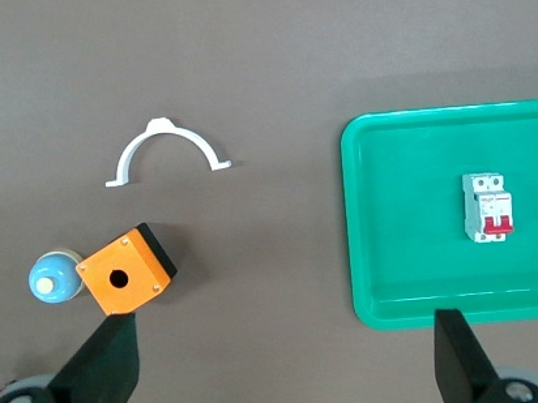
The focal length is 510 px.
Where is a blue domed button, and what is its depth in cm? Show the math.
Pixel: (56, 283)
Edge pixels: (54, 251), (57, 301)
Size in pixels = sqrt((57 - 54)^2 + (301 - 251)^2) = 50 px
Actual size ≈ 6.0 cm
Depth = focal length * actual size / size in pixels = 510 * 6.0 / 50 = 61.2 cm
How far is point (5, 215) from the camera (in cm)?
62.5
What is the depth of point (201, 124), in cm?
61.5
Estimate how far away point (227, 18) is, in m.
0.604
